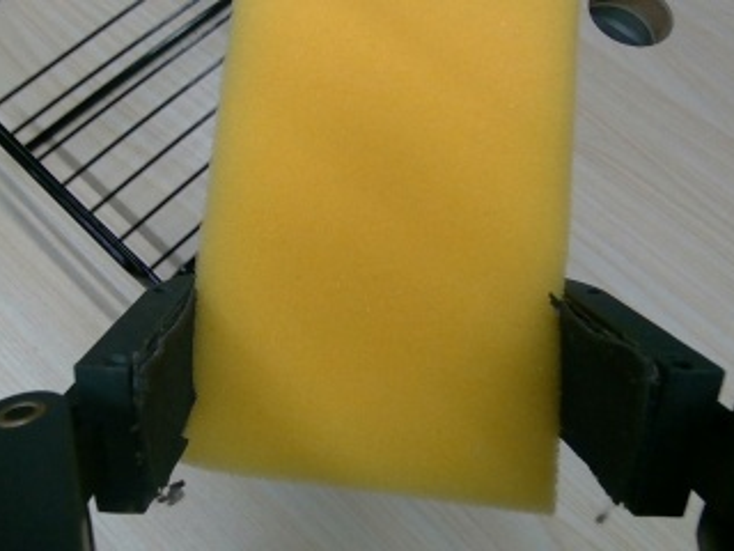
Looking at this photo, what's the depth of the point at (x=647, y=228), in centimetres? roughly 25.8 centimetres
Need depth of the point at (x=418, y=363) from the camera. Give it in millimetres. roughly 90 millimetres
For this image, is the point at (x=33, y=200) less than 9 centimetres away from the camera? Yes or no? no
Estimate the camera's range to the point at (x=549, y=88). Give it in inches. roughly 3.7 inches
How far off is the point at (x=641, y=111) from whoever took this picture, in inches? roughly 11.1 inches
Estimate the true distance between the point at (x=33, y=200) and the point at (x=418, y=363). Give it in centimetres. roughly 22.1 centimetres
